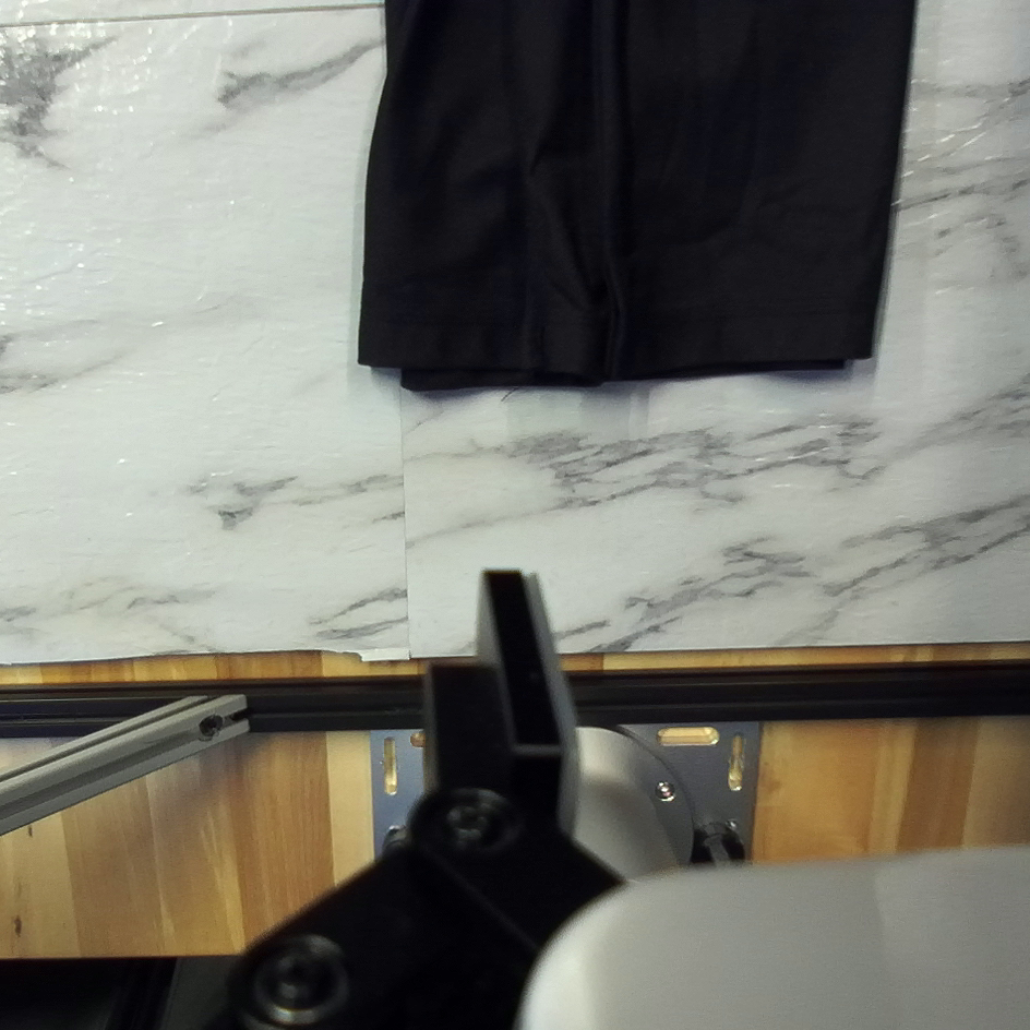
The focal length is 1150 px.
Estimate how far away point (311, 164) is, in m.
0.470
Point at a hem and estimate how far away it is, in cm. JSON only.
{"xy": [621, 362], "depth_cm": 47.6}
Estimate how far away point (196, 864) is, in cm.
59.0
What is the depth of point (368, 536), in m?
0.522
